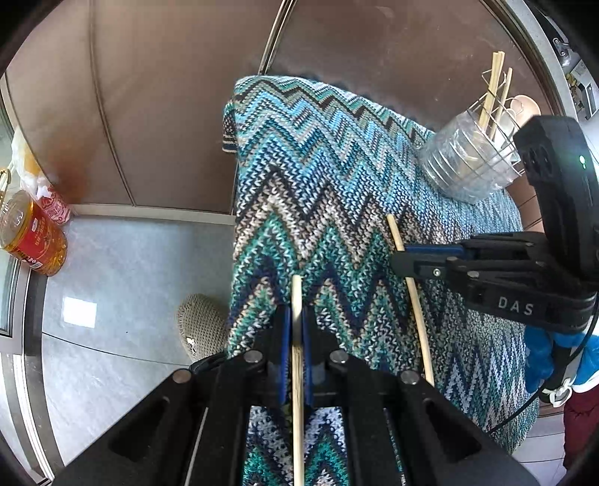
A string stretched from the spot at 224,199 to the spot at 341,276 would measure 42.8 cm.
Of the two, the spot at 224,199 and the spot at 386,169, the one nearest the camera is the spot at 386,169.
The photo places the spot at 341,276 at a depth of 13.8 cm.
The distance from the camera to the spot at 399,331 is 13.9 cm.
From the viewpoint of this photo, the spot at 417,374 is 6.5 cm away.
